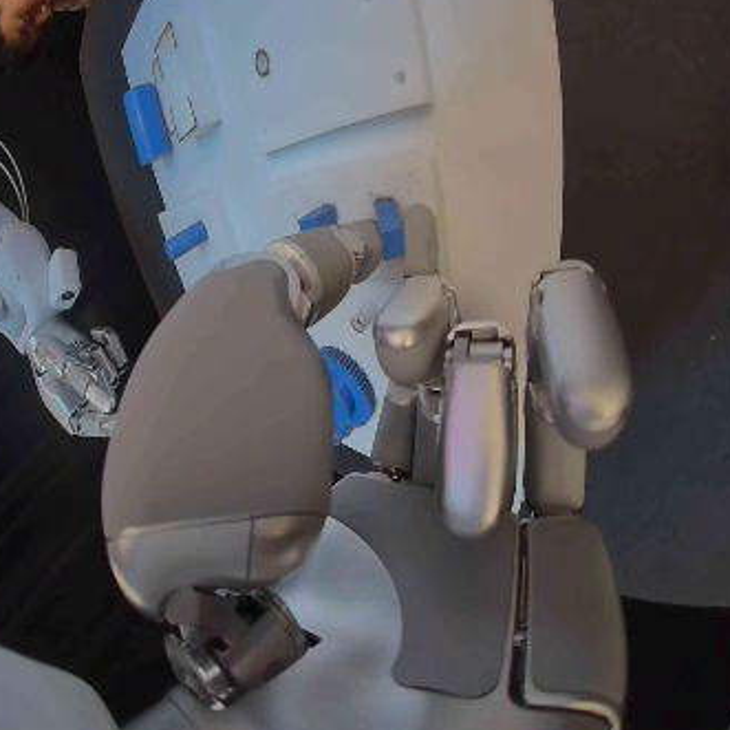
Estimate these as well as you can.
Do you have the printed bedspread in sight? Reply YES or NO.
NO
Give the depth of the point at 585,62 relative to the camera. Use a full sentence.
Relative to the camera, the point at 585,62 sits at a depth of 6.3 cm.
Where in the image do you see a small blue peg, and how far from the camera (in cm)?
391,228, 11.9 cm
